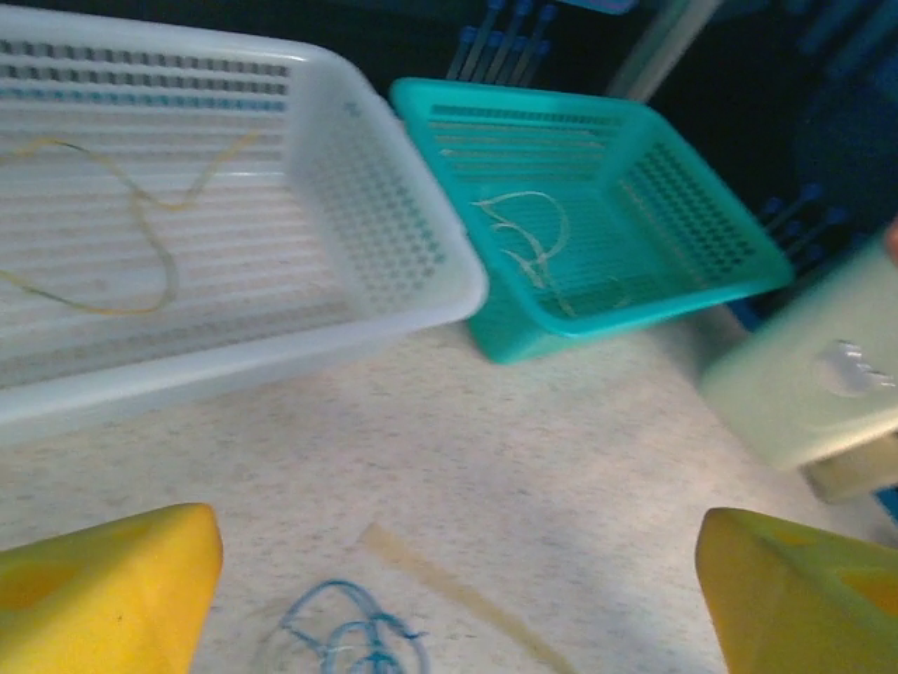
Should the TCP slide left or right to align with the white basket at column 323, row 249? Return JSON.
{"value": "left"}
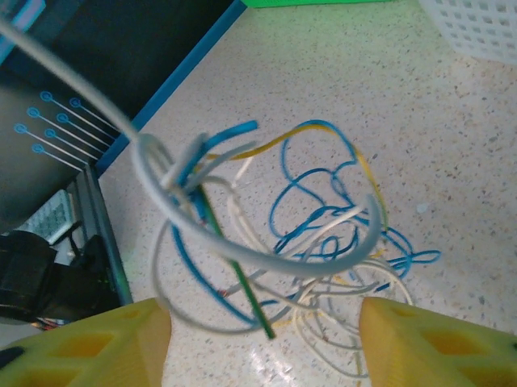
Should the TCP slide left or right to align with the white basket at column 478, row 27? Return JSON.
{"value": "right"}
